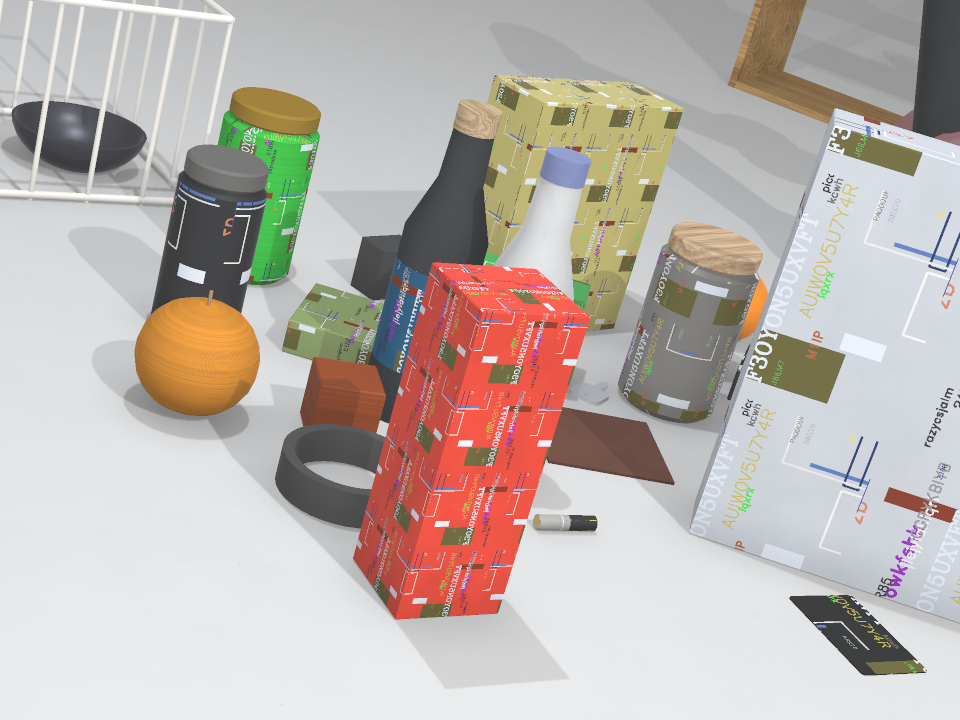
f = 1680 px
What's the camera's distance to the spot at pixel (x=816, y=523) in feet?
The depth is 3.7 feet.
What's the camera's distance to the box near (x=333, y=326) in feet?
The depth is 4.1 feet.
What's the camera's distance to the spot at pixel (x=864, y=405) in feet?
The depth is 3.6 feet.
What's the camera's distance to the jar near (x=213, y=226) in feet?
The depth is 3.9 feet.
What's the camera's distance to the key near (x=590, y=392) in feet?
The depth is 4.4 feet.
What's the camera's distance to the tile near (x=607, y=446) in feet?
The depth is 4.1 feet.
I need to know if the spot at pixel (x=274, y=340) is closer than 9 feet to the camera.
Yes
